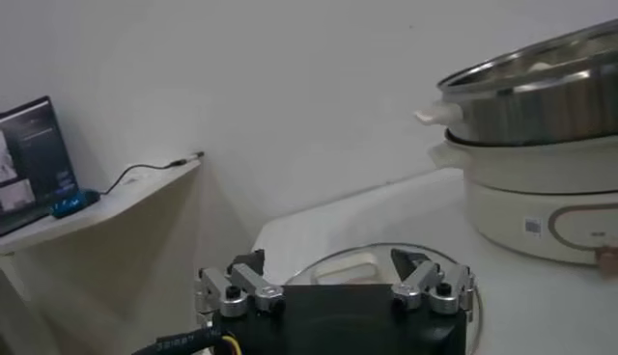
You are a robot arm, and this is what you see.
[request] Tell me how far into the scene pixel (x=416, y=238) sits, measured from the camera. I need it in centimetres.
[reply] 50.3 cm
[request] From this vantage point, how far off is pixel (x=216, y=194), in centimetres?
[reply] 79.9 cm
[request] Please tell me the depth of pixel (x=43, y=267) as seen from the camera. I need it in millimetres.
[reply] 899 mm
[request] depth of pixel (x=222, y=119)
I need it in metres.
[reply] 0.743 m
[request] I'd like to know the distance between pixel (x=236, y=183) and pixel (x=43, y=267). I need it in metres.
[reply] 0.638 m
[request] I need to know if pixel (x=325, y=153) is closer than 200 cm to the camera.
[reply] yes
